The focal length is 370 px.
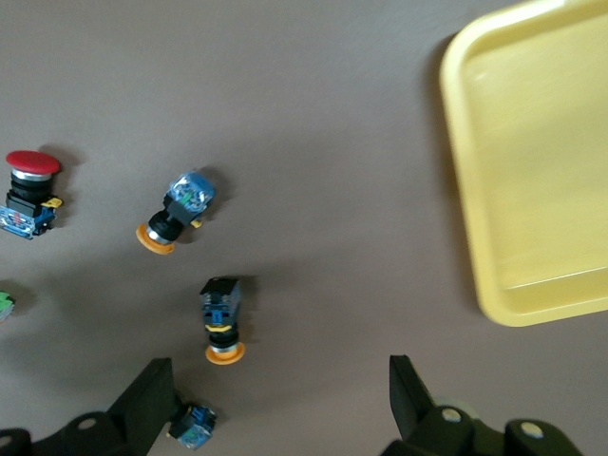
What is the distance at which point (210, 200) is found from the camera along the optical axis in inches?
13.27

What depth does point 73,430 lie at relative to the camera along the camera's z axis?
100 millimetres

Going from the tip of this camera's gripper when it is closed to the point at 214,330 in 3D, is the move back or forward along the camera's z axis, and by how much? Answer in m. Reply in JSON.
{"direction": "forward", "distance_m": 0.185}

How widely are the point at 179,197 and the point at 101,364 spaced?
246 millimetres

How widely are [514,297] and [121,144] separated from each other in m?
0.396

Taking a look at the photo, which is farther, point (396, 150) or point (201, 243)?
point (201, 243)

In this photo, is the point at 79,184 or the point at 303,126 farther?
the point at 79,184

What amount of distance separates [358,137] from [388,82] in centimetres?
5.0

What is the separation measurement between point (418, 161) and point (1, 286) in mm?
454

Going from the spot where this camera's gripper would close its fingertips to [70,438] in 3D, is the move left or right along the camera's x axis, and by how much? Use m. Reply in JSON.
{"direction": "left", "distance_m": 0.052}

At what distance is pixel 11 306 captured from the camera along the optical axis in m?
0.397

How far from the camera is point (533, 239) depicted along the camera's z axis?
34.0 cm

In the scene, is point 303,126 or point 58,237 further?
point 58,237

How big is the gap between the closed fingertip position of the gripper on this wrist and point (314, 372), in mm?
262

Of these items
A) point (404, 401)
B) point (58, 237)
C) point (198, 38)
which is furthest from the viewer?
point (58, 237)

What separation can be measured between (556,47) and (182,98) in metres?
0.310

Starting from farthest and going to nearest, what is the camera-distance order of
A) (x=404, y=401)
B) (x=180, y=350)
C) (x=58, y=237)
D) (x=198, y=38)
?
1. (x=180, y=350)
2. (x=58, y=237)
3. (x=198, y=38)
4. (x=404, y=401)

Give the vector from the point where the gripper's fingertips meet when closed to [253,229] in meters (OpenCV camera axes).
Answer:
(-0.040, -0.060, 0.192)

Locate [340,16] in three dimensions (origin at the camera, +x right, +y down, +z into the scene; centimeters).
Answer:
(2.7, -17.1, 29.2)

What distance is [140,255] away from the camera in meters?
0.374

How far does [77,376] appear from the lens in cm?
43.0

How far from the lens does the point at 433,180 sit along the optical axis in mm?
328

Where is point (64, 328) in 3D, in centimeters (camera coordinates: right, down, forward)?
(-27.2, 11.1, 40.9)

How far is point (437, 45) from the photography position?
11.55 inches

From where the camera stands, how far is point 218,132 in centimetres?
32.9

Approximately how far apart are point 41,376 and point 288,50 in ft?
1.511

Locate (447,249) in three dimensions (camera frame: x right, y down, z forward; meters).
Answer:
(0.134, 0.019, 0.347)
